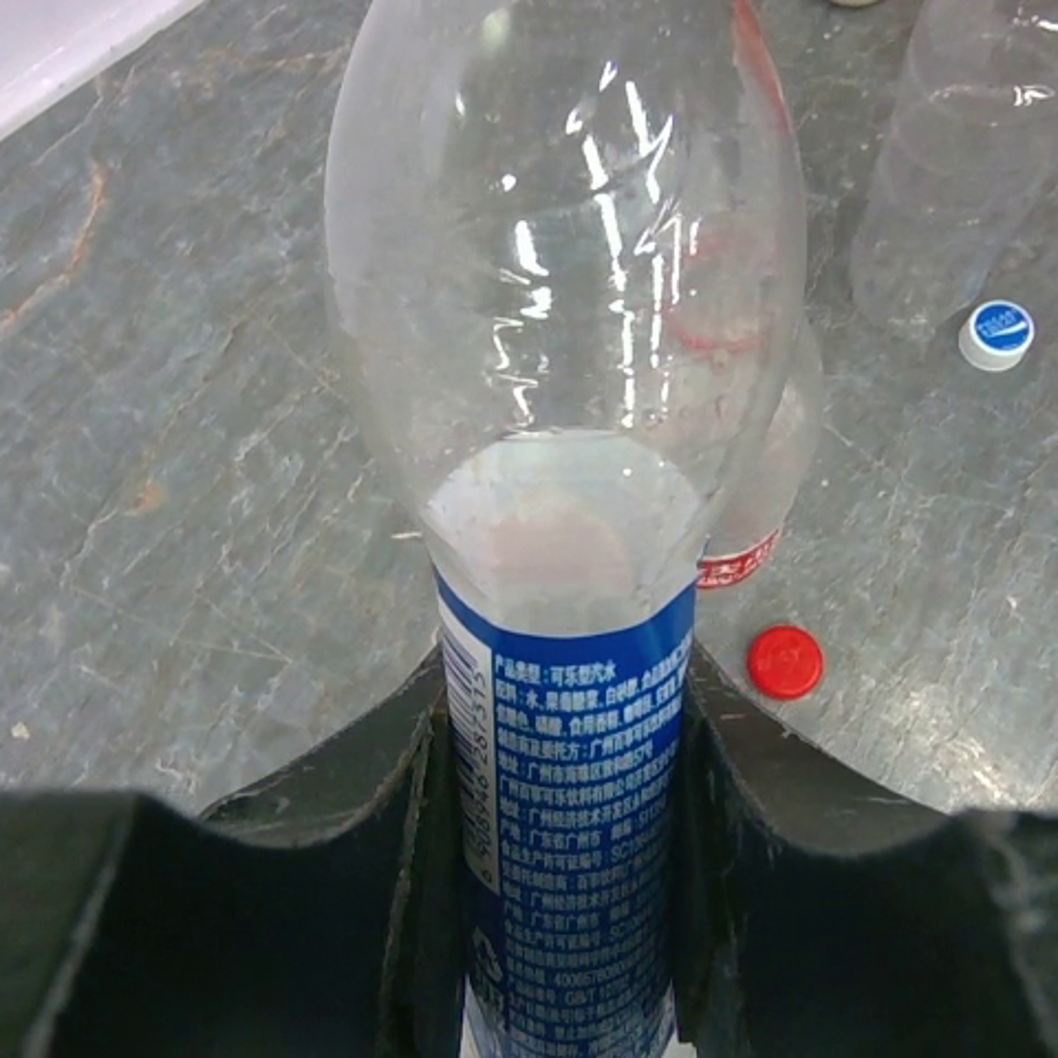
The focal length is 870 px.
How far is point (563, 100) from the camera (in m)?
0.08
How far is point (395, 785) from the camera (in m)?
0.08
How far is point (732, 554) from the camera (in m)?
0.31
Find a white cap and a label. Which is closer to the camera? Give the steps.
White cap: pixel (999, 331), depth ≈ 40.1 cm
Label: pixel (563, 721), depth ≈ 8.8 cm
Compare the depths: 8.8 < 40.1
Closer to the camera: label
